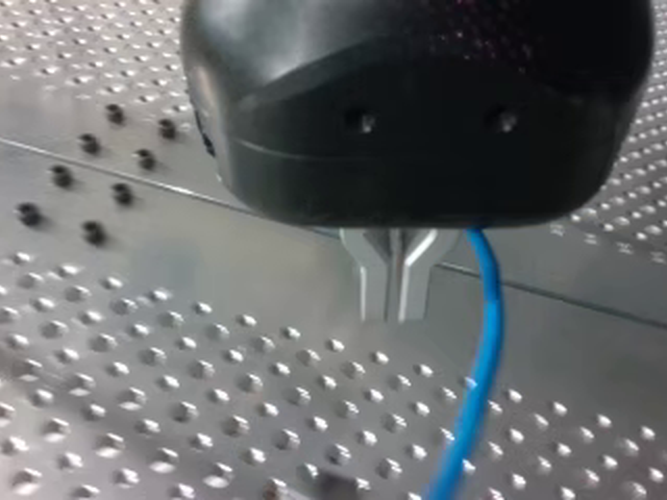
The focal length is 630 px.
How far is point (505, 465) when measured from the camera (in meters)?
0.248

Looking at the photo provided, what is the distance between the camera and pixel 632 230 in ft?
1.236

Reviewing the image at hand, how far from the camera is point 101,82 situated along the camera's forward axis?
0.382m

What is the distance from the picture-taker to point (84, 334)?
25.6 centimetres

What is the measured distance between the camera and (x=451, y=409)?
10.32 inches

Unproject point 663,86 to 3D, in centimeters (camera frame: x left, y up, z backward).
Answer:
(-27.6, 13.7, -53.1)

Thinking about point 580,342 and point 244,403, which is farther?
point 580,342

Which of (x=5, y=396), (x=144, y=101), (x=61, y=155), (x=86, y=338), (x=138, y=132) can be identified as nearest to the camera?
(x=5, y=396)

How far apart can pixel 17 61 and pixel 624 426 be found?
380 mm

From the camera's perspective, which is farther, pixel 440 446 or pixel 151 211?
pixel 151 211

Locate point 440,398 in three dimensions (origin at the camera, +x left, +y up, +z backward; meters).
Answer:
(-0.046, -0.064, -0.268)

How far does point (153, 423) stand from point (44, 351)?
0.176ft

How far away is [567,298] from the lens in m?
0.324

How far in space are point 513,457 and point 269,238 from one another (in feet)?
0.493

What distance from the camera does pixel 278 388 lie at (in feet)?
0.834

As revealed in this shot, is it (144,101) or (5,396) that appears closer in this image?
(5,396)

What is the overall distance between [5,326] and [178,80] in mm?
203

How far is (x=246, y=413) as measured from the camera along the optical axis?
0.244m

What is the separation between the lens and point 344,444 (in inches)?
9.53

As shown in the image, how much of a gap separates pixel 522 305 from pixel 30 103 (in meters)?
0.285

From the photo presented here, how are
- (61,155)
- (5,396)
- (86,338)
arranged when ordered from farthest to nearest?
(61,155) → (86,338) → (5,396)

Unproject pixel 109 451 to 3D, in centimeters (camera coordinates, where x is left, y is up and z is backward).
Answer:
(7.9, -7.1, -22.4)

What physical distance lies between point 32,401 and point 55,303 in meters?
0.046
